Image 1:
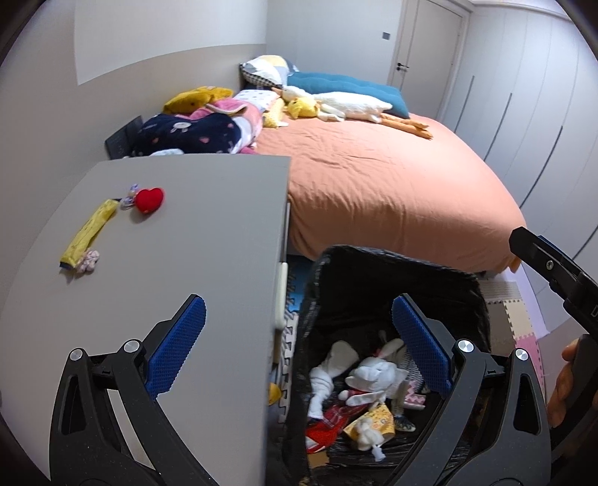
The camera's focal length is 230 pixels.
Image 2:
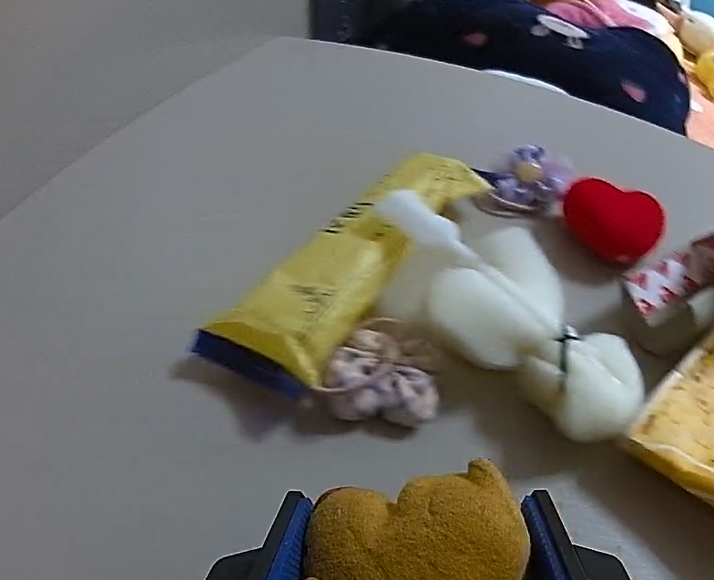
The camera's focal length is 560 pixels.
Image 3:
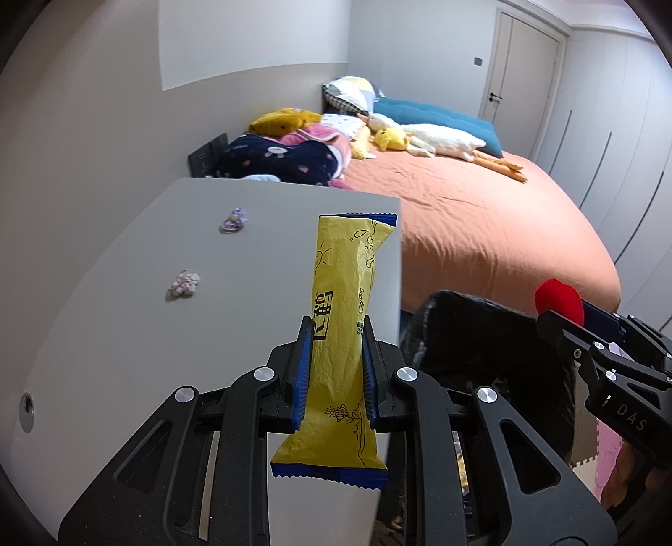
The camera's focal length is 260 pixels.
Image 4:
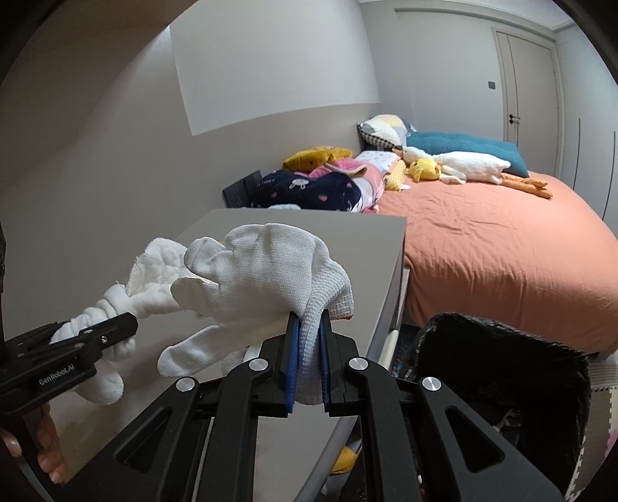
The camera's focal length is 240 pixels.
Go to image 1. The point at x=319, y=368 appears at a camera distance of 15.8 inches.
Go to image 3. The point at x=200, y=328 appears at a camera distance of 9.9 inches.
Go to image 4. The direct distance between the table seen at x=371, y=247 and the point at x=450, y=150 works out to 62.8 inches.
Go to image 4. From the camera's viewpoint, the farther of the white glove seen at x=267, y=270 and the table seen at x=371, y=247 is the table.
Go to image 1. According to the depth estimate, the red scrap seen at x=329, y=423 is 12.1 inches from the camera.
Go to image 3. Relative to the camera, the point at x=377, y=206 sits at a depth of 17.0 inches.
